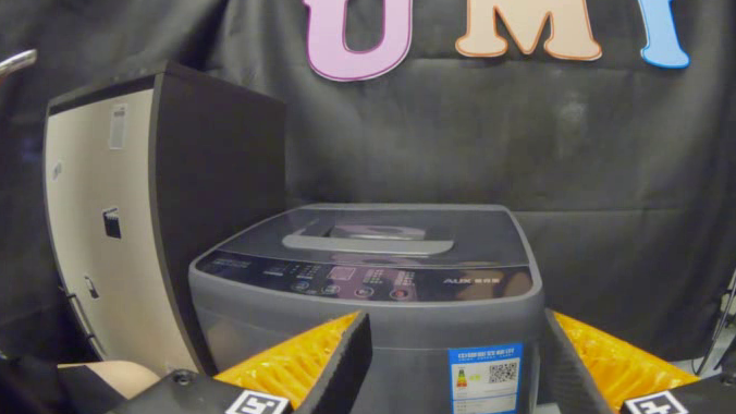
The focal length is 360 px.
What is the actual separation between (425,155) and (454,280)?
479 millimetres

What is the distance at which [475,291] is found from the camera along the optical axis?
11.19 inches

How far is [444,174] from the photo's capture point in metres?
0.737

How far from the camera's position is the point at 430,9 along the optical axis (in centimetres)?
66.3

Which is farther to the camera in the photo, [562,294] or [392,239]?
[562,294]

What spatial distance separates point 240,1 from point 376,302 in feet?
3.234

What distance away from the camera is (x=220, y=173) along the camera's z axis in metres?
0.449

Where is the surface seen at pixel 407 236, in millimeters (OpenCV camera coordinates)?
(49, 43, 445)

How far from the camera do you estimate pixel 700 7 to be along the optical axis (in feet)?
1.544

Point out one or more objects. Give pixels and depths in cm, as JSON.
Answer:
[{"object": "grey top-loading washing machine", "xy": [415, 339], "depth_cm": 27.0}, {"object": "dark cabinet", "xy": [164, 208], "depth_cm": 34.2}]

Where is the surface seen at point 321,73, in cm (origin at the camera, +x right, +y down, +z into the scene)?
(-12.5, -35.1, 78.8)

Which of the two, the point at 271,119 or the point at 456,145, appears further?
the point at 456,145

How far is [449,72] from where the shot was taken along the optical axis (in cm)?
69.1

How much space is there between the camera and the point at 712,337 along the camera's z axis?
2.210ft

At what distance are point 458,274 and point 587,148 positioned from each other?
54.3cm

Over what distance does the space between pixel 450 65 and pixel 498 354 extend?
25.57 inches

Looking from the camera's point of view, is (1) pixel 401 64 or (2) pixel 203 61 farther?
(2) pixel 203 61

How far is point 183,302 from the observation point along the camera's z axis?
36.1 centimetres
